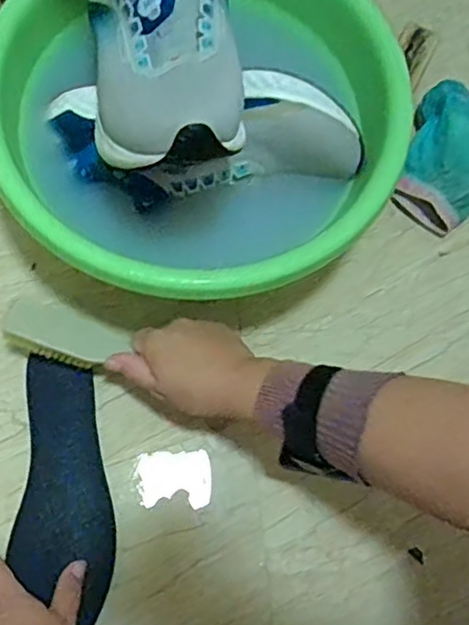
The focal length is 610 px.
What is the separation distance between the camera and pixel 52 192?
1.758ft

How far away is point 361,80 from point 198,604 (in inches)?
19.46

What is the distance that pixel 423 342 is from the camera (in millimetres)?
636

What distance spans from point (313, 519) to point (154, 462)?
0.509ft

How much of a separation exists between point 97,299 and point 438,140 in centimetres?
37.7

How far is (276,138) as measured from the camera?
55.4cm

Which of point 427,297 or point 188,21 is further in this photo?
point 427,297

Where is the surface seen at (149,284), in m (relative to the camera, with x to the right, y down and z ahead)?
(-0.069, -0.021, 0.483)

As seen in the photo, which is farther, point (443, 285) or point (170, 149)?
point (443, 285)

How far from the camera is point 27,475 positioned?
52.7cm

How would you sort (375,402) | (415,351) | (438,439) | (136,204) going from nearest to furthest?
(438,439), (375,402), (136,204), (415,351)

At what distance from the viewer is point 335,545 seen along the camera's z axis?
55.6 cm

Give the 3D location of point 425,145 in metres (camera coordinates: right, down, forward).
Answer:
(0.189, -0.167, 0.660)

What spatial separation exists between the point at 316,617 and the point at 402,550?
0.098 metres

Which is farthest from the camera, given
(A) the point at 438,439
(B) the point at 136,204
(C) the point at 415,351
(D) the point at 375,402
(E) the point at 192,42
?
(C) the point at 415,351

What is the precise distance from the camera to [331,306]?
24.97 inches

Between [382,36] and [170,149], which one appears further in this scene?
[382,36]

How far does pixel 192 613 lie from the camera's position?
20.27 inches

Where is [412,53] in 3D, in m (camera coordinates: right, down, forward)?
(0.186, -0.277, 0.706)

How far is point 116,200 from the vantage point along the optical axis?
1.784ft

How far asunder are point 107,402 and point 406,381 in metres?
0.275

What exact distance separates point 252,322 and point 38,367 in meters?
0.213

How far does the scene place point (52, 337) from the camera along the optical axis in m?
0.531
